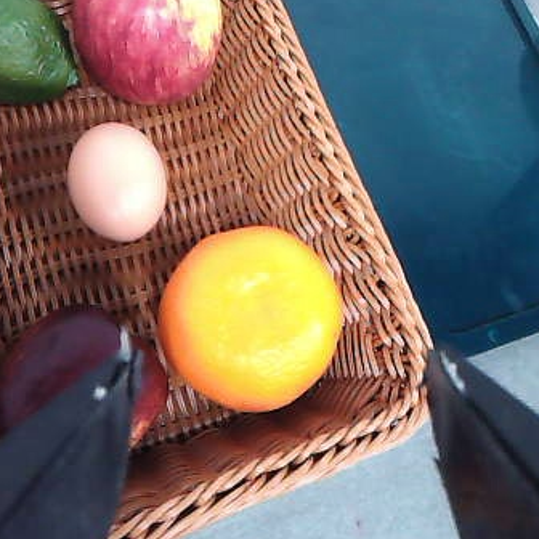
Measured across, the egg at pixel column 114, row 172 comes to 4cm.
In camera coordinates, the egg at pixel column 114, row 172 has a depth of 32cm.
